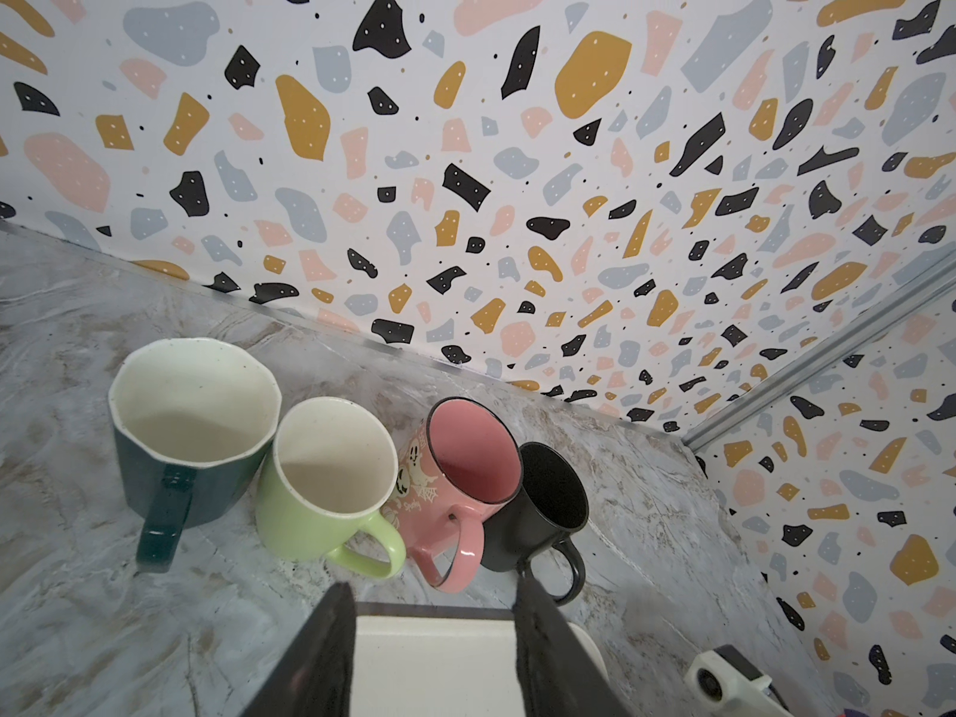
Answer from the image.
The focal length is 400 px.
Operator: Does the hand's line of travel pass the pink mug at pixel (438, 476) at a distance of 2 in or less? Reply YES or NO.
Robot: NO
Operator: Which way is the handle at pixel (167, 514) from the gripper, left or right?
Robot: left
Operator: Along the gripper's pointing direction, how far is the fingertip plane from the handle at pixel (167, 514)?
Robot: 88 mm
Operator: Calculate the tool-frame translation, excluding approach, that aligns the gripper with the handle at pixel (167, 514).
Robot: left: 130 mm and down: 57 mm
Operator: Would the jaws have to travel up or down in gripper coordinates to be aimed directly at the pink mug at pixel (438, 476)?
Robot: down
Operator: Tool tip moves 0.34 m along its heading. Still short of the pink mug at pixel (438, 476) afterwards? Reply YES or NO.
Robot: NO
